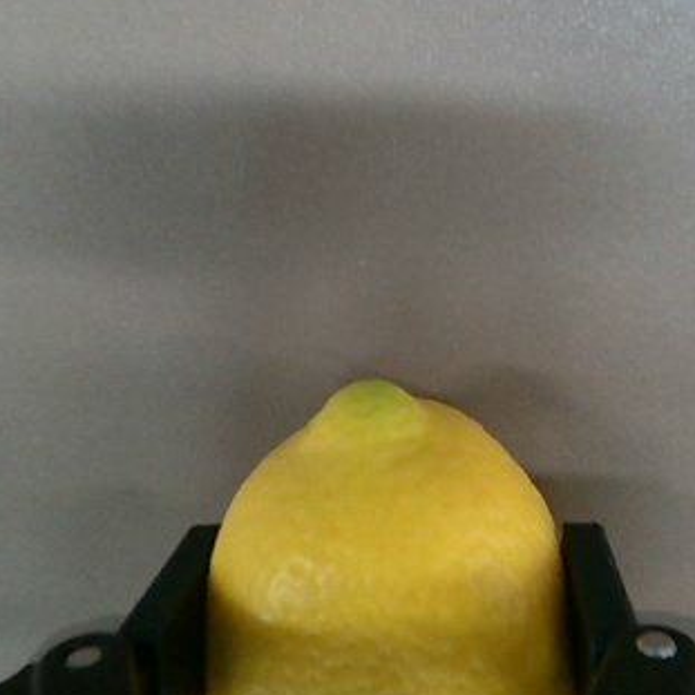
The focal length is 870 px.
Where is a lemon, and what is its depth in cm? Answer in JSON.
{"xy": [389, 595], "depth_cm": 13.0}
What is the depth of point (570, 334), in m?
0.170
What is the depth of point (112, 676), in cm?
10.8
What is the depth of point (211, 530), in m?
0.154
